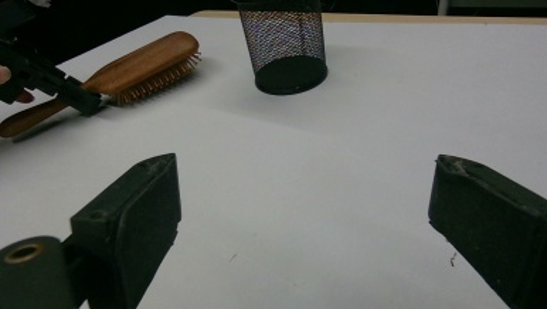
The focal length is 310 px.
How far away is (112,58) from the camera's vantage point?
51.2cm

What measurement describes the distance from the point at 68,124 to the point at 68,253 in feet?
1.19

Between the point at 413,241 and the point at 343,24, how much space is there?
1.184ft

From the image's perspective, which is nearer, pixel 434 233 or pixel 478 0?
pixel 434 233

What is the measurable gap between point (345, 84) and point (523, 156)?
6.48 inches

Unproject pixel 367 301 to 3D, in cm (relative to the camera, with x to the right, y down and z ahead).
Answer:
(4.7, 7.3, 15.4)

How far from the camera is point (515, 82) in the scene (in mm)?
264

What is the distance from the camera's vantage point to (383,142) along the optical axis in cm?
23.9

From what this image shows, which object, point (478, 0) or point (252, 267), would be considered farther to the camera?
point (478, 0)

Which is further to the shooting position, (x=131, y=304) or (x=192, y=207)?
(x=192, y=207)

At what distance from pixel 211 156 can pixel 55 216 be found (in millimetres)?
130

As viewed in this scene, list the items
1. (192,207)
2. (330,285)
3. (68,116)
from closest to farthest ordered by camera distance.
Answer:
(330,285), (192,207), (68,116)

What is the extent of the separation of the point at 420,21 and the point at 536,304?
46.5cm

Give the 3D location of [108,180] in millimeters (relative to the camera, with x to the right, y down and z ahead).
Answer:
(-142, 22, 267)

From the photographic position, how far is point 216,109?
0.33 m

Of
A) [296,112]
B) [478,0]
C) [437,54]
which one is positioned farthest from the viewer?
[478,0]

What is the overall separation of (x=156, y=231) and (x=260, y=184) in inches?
6.07

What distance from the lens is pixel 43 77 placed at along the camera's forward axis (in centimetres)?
31.7

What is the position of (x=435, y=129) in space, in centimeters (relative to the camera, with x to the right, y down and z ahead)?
(12.7, -2.0, 23.9)

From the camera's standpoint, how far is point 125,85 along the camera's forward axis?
34.8cm

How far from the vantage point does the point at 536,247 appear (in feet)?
0.20

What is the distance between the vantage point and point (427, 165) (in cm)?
21.4

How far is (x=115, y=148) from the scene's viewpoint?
0.30m
